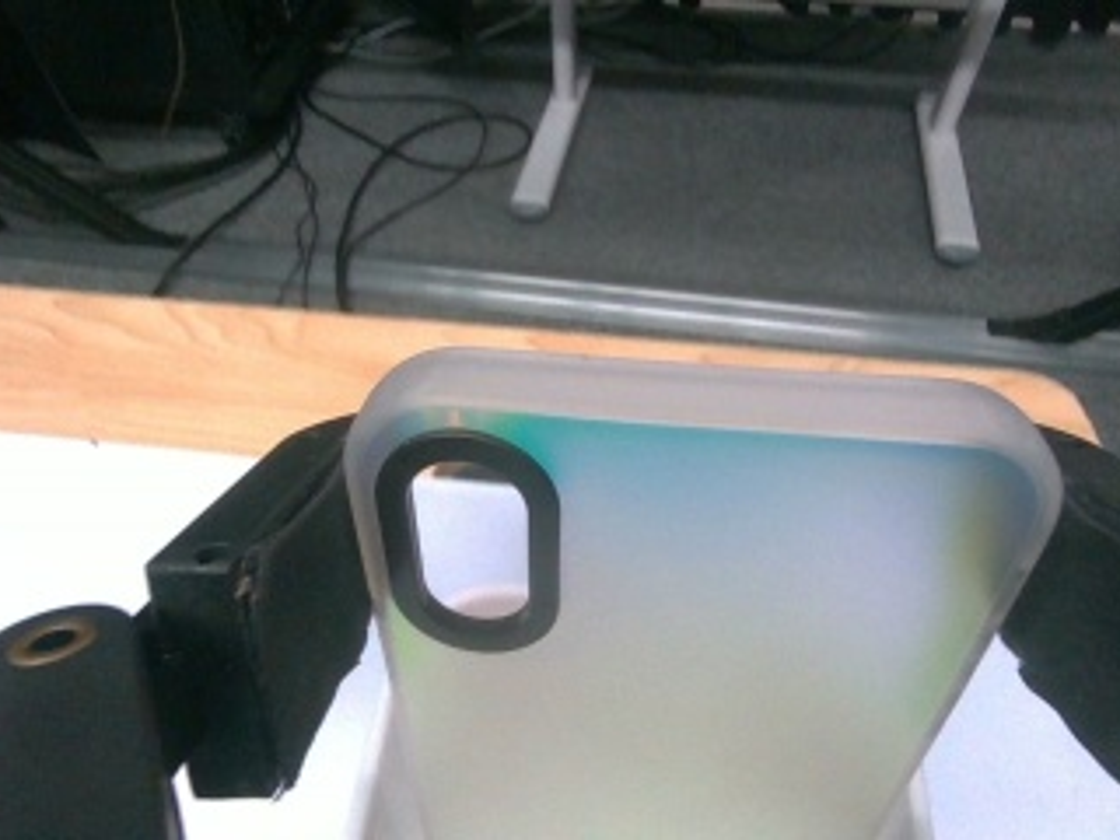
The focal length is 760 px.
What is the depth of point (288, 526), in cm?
7.0
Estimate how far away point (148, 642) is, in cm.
6.5
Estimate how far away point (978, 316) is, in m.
1.24
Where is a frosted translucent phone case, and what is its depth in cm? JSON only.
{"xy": [792, 519], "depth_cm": 7.3}
